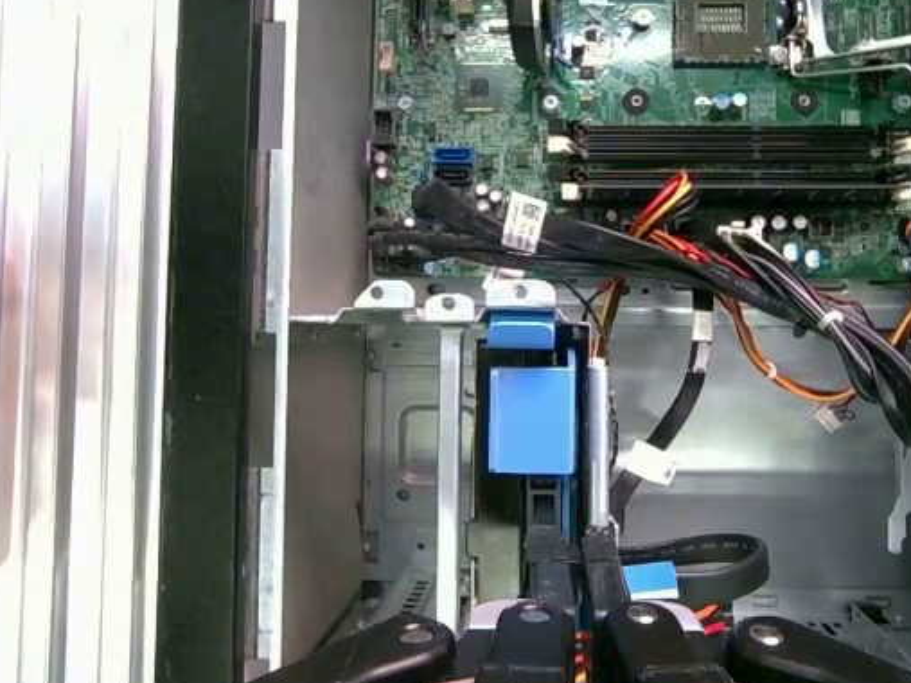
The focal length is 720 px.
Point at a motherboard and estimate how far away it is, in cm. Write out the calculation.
Location: (590, 8)
Endpoints: (376, 64), (877, 64)
Span in the image = 877 - 376 = 501 px
True span: about 22.2 cm
Distance = focal length * true span / span in the image = 720 * 22.2 / 501 = 31.9 cm
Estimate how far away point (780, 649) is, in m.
0.10
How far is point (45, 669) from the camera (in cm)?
33.6
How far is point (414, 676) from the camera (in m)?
0.10
